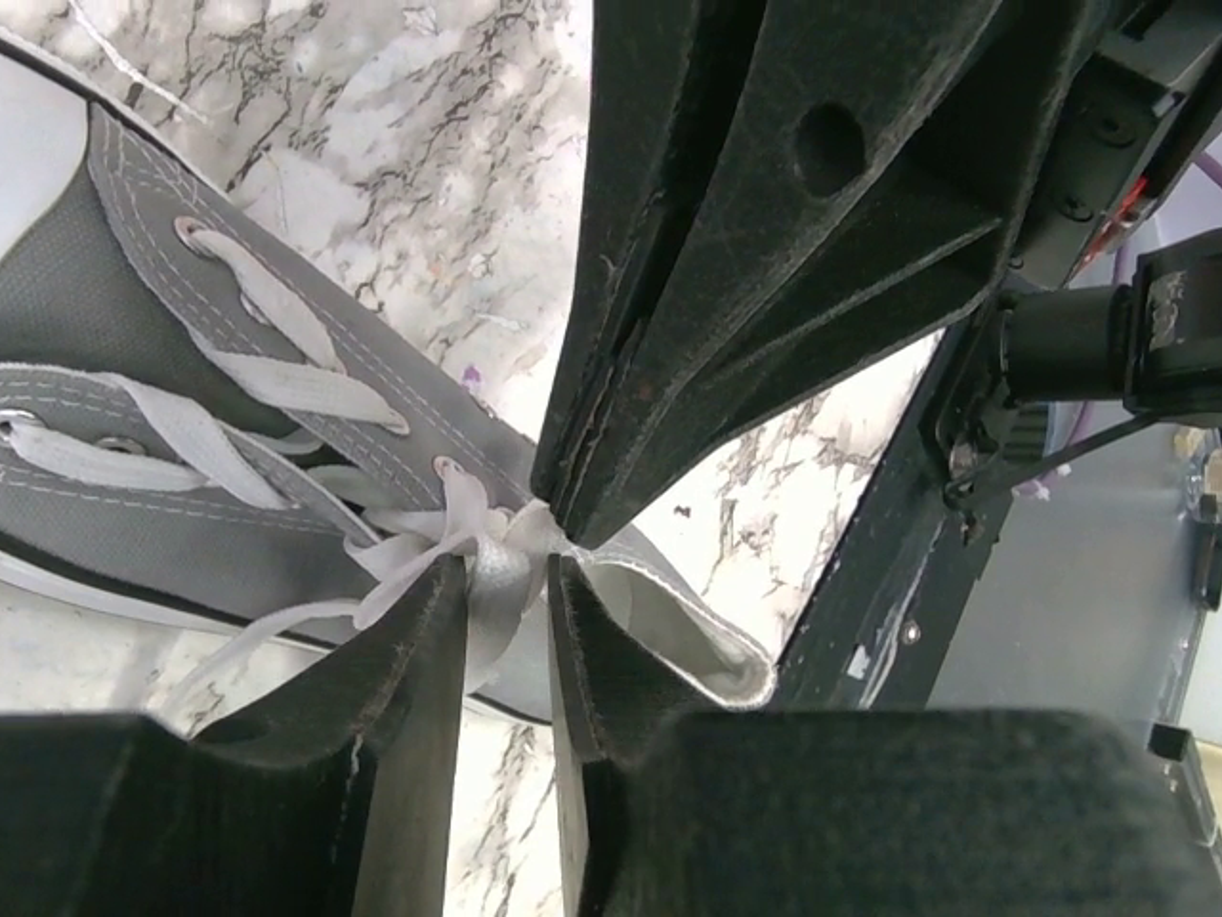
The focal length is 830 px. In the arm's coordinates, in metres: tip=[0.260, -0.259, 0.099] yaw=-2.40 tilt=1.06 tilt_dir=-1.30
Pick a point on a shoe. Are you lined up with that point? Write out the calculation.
Shoe: pixel (58, 373)
Where the gripper would land if it went straight down: (506, 572)
Offset right in the image ≈ -0.065 m
Offset up in the image ≈ 0.034 m
Image right, in the arm's axes = (cos(yaw), sin(yaw)) = (cos(-2.40), sin(-2.40)) = (-0.737, -0.675)
Image up, in the arm's axes = (-sin(yaw), cos(yaw)) = (0.675, -0.737)
Move = offset right × image right + offset up × image up = -0.065 × (-0.737, -0.675) + 0.034 × (0.675, -0.737) = (0.071, 0.019) m
New position = tip + move = (0.260, -0.259) + (0.071, 0.019) = (0.331, -0.240) m
Length of the move = √(0.071² + 0.019²) = 0.073 m
Lined up (within 0.02 m)? 0.073 ≥ 0.02, so no
